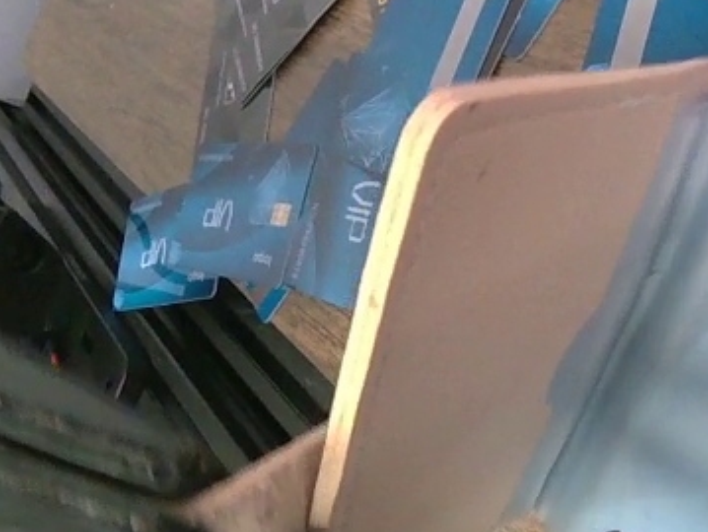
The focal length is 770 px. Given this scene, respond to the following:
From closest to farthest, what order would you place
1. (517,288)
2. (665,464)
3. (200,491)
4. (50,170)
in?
(200,491) → (517,288) → (665,464) → (50,170)

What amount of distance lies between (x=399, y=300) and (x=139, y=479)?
32mm

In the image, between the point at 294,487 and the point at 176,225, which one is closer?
the point at 294,487

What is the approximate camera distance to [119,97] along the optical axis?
431 millimetres

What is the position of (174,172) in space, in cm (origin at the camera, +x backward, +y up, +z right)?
(-36.2, 4.2, -7.9)

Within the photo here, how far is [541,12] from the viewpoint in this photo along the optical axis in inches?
8.42

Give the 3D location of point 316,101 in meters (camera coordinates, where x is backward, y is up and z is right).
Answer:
(-0.288, 0.060, -0.013)

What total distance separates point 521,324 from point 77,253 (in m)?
0.36

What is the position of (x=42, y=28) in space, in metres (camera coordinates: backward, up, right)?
(-0.562, 0.161, -0.209)

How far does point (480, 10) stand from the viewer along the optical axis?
0.23 meters

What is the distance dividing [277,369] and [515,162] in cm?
20.2

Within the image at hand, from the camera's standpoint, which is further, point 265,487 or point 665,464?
point 665,464

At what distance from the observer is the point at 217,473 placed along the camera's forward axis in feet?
0.27

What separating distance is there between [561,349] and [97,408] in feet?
0.25

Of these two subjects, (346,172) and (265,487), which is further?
(346,172)

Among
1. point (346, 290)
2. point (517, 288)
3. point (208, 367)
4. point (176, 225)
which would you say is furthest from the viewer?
point (176, 225)

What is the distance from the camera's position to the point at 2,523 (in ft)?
0.25

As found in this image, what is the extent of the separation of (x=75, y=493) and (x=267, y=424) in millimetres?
198

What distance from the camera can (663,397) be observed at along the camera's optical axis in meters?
0.14

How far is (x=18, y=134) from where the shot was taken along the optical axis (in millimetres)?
563

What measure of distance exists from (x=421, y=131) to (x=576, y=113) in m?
0.03

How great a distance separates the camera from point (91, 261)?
16.13 inches

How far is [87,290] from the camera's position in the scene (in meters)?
0.39
